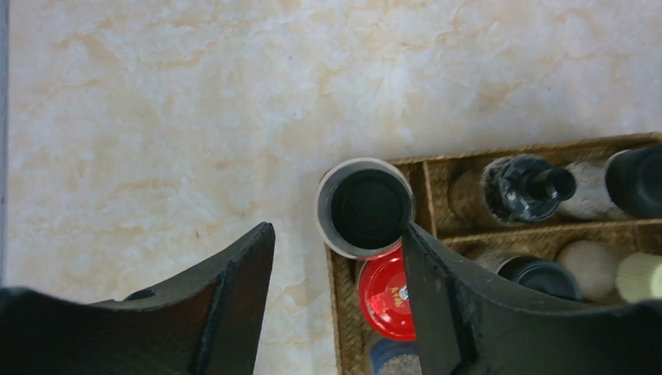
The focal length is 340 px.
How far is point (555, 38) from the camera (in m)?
0.406
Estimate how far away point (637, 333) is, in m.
0.037
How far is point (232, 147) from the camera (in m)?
0.386
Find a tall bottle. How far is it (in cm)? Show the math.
Position in the image: (509, 193)
Edges: (508, 156), (515, 223)
Apparent size = sqrt((515 - 508)**2 + (223 - 156)**2) = 67 px
Real size ~ 5.6 cm
Depth = focal length * real size / apparent size = 340 * 5.6 / 67 = 28.4 cm
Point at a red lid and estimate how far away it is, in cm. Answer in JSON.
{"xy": [382, 281], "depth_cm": 24.0}
